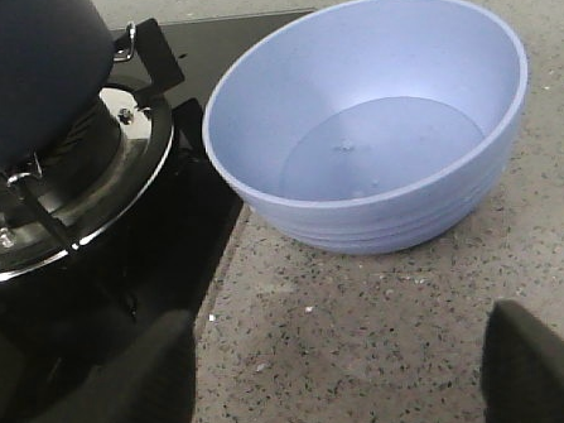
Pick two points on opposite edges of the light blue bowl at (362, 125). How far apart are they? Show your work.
Real size ≈ 14.1 cm
Edges: (205, 123), (517, 123)
Size in pixels = 517 - 205 = 312 px
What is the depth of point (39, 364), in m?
0.30
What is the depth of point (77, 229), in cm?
35.2
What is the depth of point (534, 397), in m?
0.09
